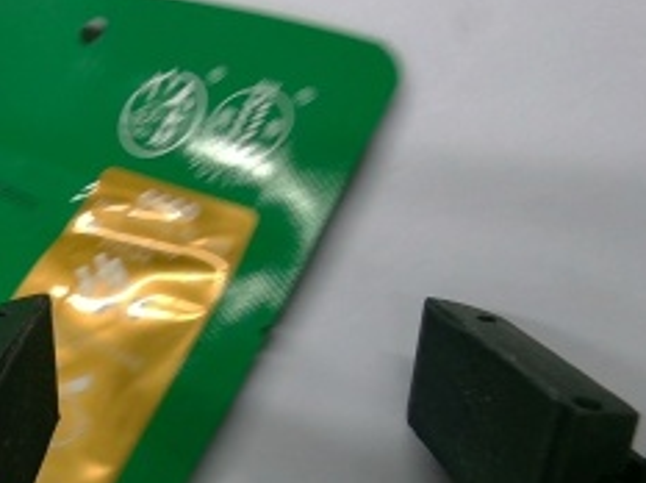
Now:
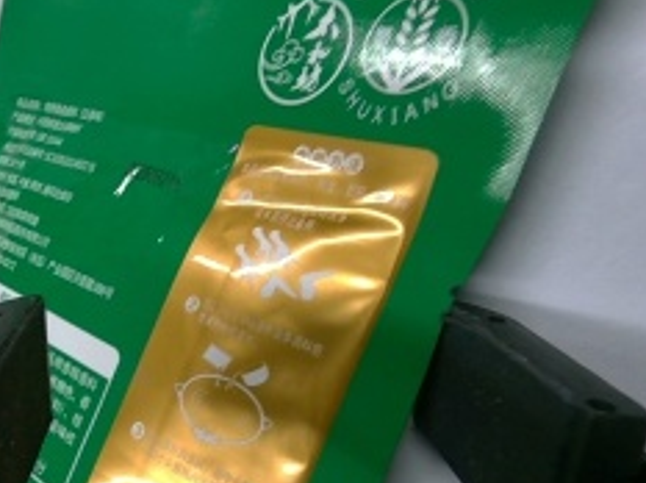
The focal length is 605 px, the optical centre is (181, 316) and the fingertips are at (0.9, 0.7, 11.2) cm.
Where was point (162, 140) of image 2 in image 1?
[26, 166]
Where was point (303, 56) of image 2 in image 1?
[160, 118]
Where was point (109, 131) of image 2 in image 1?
out of view
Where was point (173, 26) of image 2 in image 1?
[52, 71]
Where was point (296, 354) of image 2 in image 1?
[116, 367]
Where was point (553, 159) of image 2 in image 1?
[341, 238]
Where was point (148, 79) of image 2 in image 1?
[22, 111]
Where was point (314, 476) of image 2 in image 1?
[122, 477]
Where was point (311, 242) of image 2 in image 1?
[146, 273]
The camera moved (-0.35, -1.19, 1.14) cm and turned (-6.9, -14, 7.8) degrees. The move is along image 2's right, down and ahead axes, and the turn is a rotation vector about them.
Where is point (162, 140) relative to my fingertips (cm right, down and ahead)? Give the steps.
In image 1: (26, 166)
Lens distortion: small
With the camera's turn undone = (26, 166) rotated by (6.9, 14, -7.8) degrees = (150, 106)
Parallax in y = 106 - 140 = -34 px
Pixels from centre = 106 - 316 = -210 px
Depth = (focal length * move down - pixels from centre * move ahead) / parallax = (605 * (-1.19) - (-210) * 1.14) / (-34) = (-719.95 - (-239.4)) / (-34) = -480.55 / (-34) = 14.1 cm
Right of the camera = (x - centre x) * depth / focal length = (162 - 181) * 14.1 / 605 = -0.4 cm
Down from the camera = (y - centre y) * depth / focal length = (140 - 316) * 14.1 / 605 = -4.1 cm
From the fingertips = (right, down, depth) - fingertips = (-0.4, -4.1, 14.1) - (0.9, 0.7, 11.2) = (-1.3, -4.8, 2.9) cm
Between the fingers? no
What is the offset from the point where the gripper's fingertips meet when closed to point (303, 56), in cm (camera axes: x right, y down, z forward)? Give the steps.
In image 1: (160, 118)
Lens distortion: small
With the camera's turn undone = (160, 118) rotated by (6.9, 14, -7.8) degrees = (278, 24)
Parallax in y = 24 - 56 = -32 px
Pixels from centre = 24 - 316 = -292 px
Depth = (focal length * move down - pixels from centre * move ahead) / parallax = (605 * (-1.19) - (-292) * 1.14) / (-32) = (-719.95 - (-332.88)) / (-32) = -387.07 / (-32) = 12.1 cm
Right of the camera = (x - centre x) * depth / focal length = (303 - 181) * 12.1 / 605 = 2.4 cm
Down from the camera = (y - centre y) * depth / focal length = (56 - 316) * 12.1 / 605 = -5.2 cm
From the fingertips = (right, down, depth) - fingertips = (2.4, -5.2, 12.1) - (0.9, 0.7, 11.2) = (1.5, -5.9, 0.9) cm
Between the fingers? no
